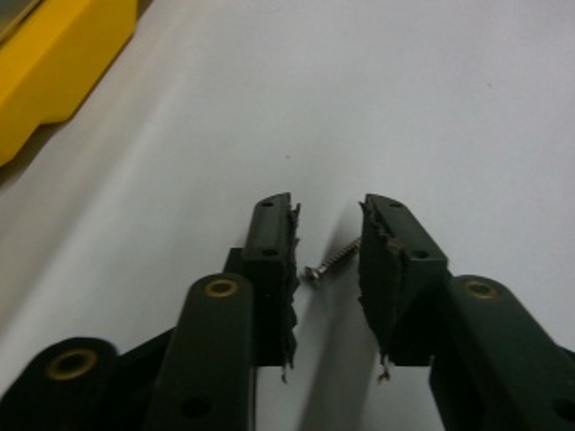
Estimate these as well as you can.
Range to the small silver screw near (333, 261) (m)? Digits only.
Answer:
0.111
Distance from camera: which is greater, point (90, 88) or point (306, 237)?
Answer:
point (90, 88)
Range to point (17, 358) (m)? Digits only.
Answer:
0.103
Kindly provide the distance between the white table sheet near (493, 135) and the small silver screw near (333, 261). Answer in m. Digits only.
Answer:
0.071
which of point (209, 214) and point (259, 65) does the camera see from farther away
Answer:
point (259, 65)
